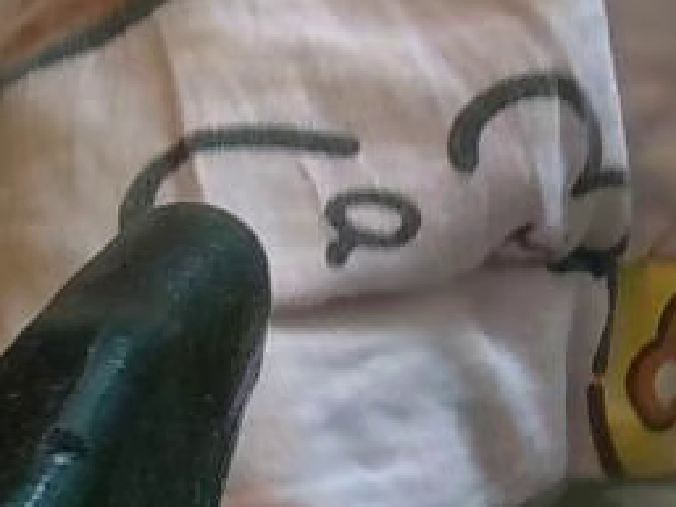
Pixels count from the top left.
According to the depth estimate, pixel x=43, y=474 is 2.6 inches from the camera.
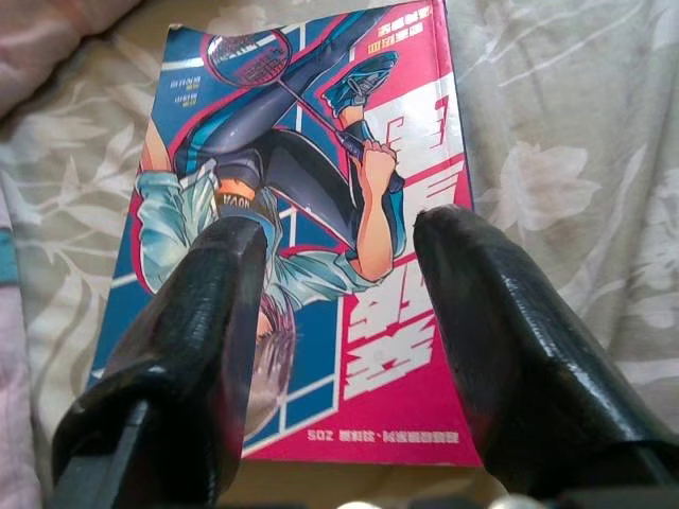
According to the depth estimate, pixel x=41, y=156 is 9.1 inches from the camera.
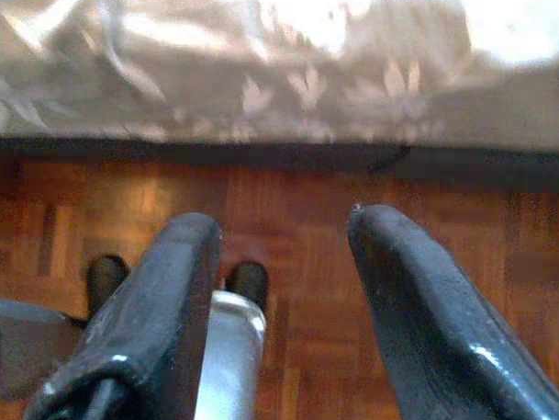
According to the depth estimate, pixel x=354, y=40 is 10.9 inches from the camera.
